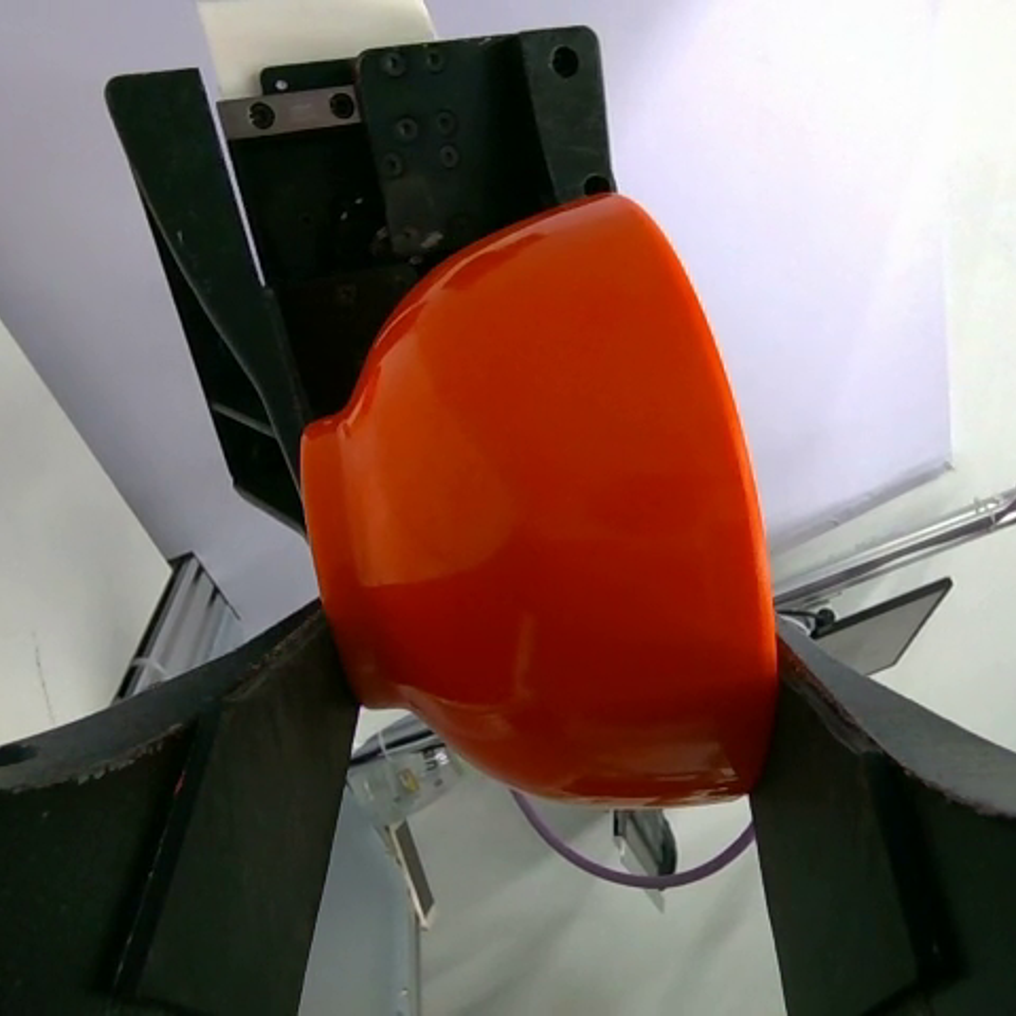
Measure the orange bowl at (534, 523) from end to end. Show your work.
Actual size ≈ 8.5 cm
Endpoints: (475, 244), (593, 801)
Size in pixels = √((593 - 475)² + (801 - 244)²) = 569 px
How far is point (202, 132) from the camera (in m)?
0.185
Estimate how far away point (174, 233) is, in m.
0.183
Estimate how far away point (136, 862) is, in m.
0.073
